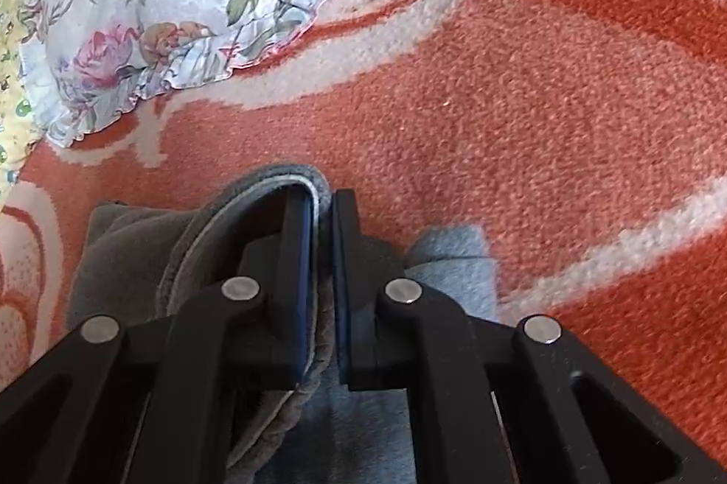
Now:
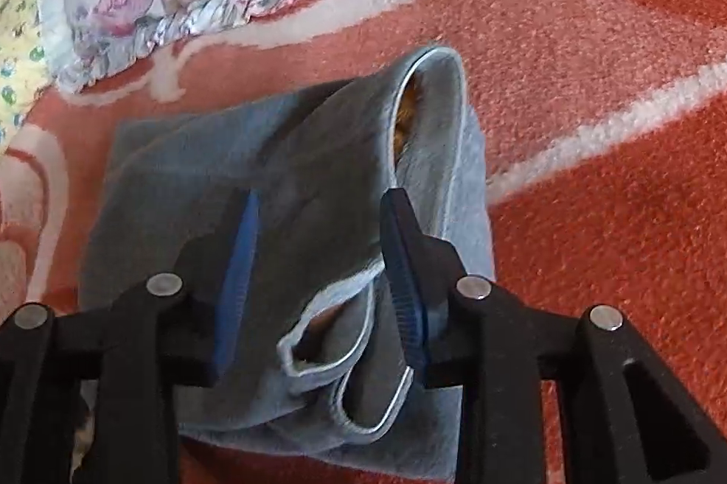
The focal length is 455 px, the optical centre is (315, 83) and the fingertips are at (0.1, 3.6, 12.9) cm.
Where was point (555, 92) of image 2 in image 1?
[592, 184]
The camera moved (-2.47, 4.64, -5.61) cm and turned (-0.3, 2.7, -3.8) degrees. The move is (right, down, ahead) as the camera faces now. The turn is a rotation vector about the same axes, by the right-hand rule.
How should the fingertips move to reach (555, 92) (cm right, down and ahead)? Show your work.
Match in image 1: (592, 184)
Lens distortion: too large to triangulate
Depth ≈ 23.2 cm
Right of the camera ≈ 13.6 cm
Down from the camera ≈ 0.5 cm
Offset = (right, down, depth) - fingertips = (13.6, 0.5, 23.2) - (0.1, 3.6, 12.9) = (13.5, -3.1, 10.3) cm
Between the fingers? no
